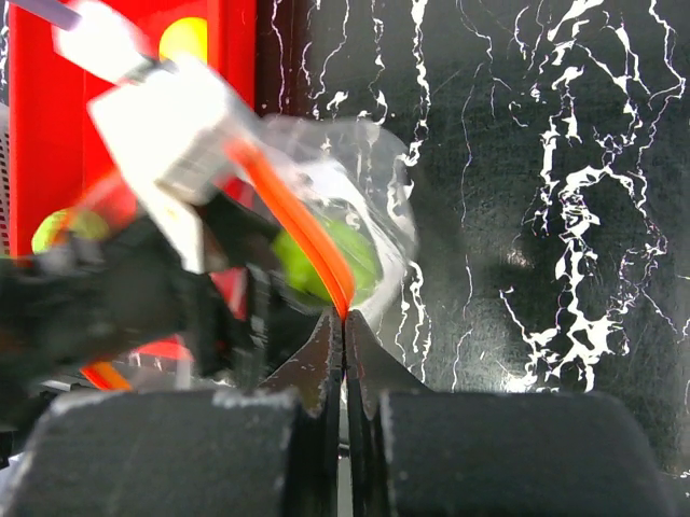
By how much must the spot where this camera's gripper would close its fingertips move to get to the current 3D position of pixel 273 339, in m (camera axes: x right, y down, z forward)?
(-0.035, 0.018, 0.057)

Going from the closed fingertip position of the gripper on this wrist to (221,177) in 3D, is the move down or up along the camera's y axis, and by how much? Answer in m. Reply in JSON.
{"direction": "up", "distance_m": 0.051}

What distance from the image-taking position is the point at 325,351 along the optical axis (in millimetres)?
102

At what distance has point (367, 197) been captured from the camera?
1.247ft

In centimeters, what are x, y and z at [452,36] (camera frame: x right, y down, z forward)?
(8.5, -18.8, 34.6)

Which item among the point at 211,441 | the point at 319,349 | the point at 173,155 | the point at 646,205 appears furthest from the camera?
the point at 646,205

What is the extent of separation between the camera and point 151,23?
0.482 metres

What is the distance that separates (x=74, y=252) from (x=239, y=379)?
9.7 centimetres

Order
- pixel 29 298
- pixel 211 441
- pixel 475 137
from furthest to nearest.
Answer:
pixel 475 137 > pixel 29 298 > pixel 211 441

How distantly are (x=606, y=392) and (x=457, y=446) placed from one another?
0.339 metres

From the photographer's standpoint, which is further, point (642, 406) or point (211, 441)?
point (642, 406)

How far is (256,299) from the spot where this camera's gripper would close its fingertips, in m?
0.067

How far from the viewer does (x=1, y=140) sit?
51.7 cm

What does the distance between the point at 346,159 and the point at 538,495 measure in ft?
1.226

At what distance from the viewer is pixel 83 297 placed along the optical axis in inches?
6.96

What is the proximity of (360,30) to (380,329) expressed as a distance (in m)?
0.269

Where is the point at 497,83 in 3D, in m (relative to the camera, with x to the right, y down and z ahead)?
(0.118, -0.143, 0.333)

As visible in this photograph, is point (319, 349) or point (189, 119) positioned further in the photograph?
point (189, 119)

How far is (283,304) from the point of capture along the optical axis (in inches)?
8.12

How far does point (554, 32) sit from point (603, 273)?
18.5 cm

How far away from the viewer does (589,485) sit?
0.030 meters

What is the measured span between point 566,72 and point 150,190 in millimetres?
310

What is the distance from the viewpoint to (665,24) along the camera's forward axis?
289 mm

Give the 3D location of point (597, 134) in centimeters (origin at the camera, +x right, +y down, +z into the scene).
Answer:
(18.2, -9.4, 30.6)

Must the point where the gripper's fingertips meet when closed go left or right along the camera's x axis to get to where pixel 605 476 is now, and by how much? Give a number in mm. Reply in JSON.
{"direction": "right", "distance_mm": 20}

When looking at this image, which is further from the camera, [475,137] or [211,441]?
[475,137]

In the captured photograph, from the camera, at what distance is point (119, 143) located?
0.142 meters
